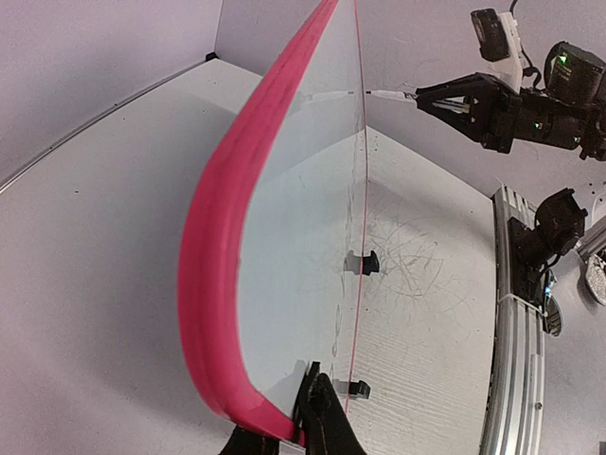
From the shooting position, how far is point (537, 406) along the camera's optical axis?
0.31 metres

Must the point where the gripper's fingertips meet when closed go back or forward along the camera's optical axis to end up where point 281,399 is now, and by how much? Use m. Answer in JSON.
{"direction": "back", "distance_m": 0.026}

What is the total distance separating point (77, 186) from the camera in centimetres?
36.3

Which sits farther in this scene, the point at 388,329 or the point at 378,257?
the point at 378,257

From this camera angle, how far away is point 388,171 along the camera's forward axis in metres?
0.56

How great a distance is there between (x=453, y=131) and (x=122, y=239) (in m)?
0.62

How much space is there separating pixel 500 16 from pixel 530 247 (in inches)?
15.72

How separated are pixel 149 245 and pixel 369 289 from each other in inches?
10.68

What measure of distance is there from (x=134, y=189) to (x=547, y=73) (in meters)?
0.52

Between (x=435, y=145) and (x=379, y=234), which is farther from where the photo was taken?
(x=435, y=145)

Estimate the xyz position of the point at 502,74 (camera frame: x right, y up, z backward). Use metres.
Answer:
(0.215, 0.153, -0.263)

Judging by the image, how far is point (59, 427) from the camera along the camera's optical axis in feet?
0.65

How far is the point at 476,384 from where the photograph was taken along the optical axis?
336mm

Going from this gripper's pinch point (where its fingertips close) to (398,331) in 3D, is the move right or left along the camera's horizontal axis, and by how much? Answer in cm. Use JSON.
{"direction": "right", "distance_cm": 12.4}

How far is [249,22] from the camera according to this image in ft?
2.06

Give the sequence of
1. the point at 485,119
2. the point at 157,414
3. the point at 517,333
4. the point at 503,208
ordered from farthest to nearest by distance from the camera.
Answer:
the point at 503,208, the point at 517,333, the point at 485,119, the point at 157,414

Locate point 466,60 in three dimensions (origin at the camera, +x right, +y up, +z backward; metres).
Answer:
(0.324, 0.305, -0.498)

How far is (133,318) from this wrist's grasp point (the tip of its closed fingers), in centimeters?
25.9

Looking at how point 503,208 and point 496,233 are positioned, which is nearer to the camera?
point 496,233

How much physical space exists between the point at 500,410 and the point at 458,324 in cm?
13.7

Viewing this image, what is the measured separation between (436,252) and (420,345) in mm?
163

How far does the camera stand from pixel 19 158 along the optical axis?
0.35 meters

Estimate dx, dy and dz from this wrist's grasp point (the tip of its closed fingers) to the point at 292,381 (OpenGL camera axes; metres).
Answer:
(-0.001, 0.011, 0.018)

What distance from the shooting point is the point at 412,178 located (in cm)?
56.7

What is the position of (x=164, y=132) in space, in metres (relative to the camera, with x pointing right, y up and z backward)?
(-0.207, 0.141, -0.469)

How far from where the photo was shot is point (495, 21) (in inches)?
9.19

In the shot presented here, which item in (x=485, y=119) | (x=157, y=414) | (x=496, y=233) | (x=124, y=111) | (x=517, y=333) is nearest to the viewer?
(x=157, y=414)
